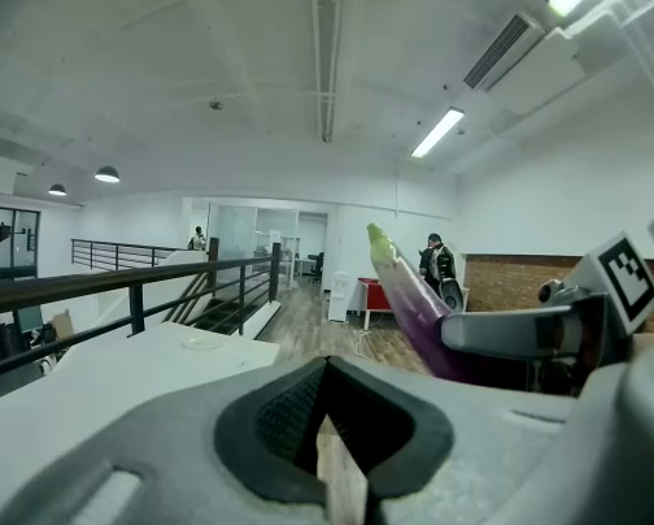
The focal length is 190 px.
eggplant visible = Yes
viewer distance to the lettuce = No lettuce in view
